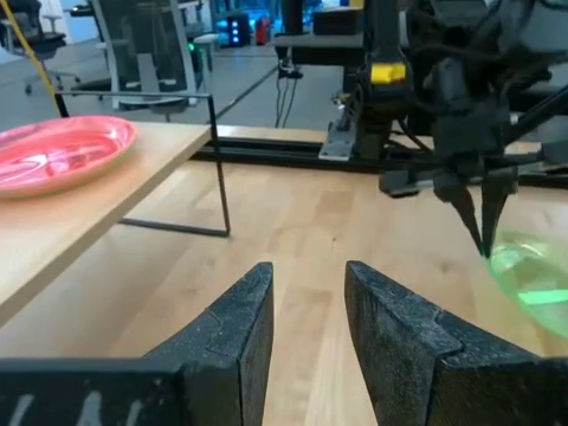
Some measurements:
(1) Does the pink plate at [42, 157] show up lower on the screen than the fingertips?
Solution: no
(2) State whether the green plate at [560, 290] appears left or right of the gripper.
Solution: right
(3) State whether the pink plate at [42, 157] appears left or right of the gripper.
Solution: left
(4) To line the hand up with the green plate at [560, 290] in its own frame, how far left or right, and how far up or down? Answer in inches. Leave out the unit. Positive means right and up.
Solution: 11.1, -5.9
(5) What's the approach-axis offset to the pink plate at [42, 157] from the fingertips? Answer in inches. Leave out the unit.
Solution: 9.8
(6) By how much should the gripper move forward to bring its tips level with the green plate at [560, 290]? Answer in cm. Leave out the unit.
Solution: 24.5
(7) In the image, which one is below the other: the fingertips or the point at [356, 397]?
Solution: the point at [356, 397]
